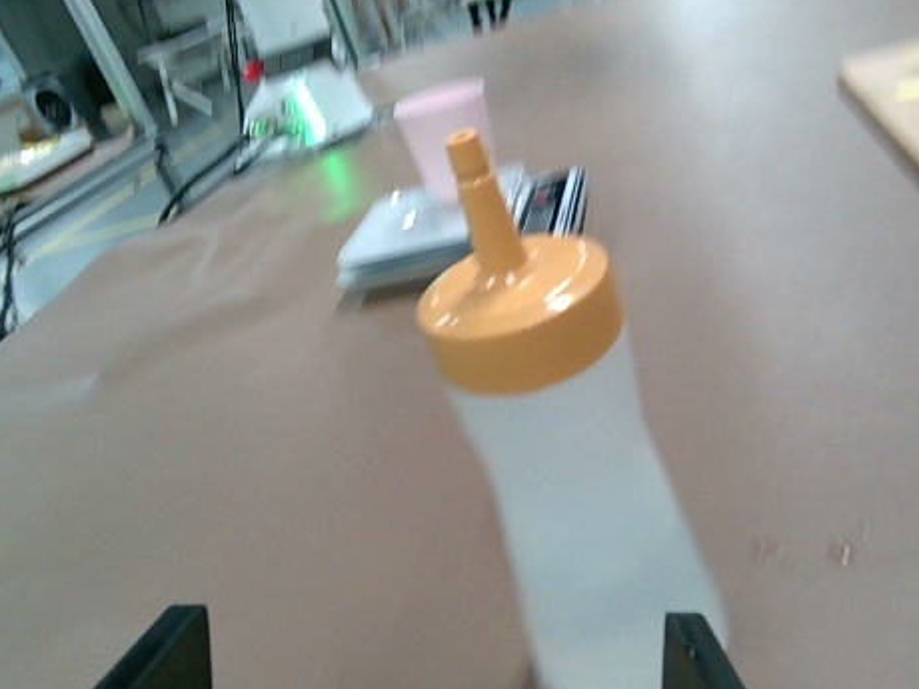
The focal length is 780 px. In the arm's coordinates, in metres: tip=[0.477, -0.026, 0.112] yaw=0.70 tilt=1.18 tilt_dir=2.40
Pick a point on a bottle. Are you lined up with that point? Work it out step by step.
Bottle: at (522, 322)
Spot straight below the gripper: below the picture
Offset right in the picture ≈ 0.031 m
Offset up in the picture ≈ 0.051 m
Picture right, in the arm's axes = (cos(yaw), sin(yaw)) = (cos(0.70), sin(0.70)) = (0.765, 0.644)
Picture up, in the arm's axes = (-sin(yaw), cos(yaw)) = (-0.644, 0.765)
Move = offset right · picture right + offset up · picture up = 0.031 · (0.765, 0.644) + 0.051 · (-0.644, 0.765) = (-0.009, 0.059) m
Target = tip + move = (0.477, -0.026) + (-0.009, 0.059) = (0.468, 0.033) m
Distance to move = √((-0.009)² + 0.059²) = 0.060 m
Lined up (within 0.02 m)? 0.060 ≥ 0.02, so no
